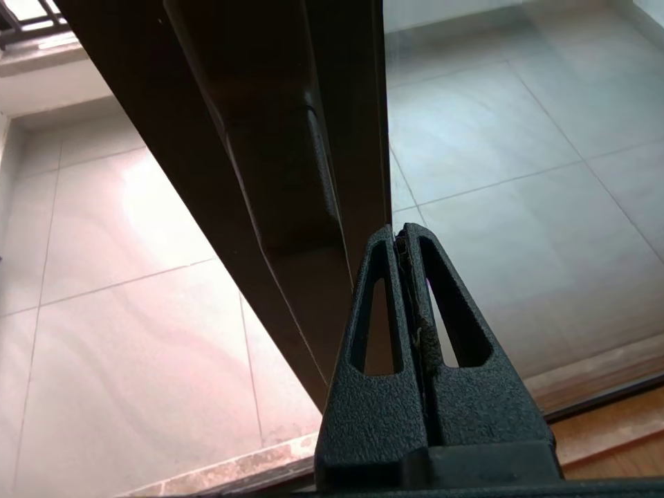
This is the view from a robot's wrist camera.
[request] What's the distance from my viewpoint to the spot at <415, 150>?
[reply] 146cm
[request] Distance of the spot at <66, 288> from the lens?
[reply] 138cm
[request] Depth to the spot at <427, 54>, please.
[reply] 168cm
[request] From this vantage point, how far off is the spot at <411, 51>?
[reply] 168cm
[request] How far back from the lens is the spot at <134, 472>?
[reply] 110cm
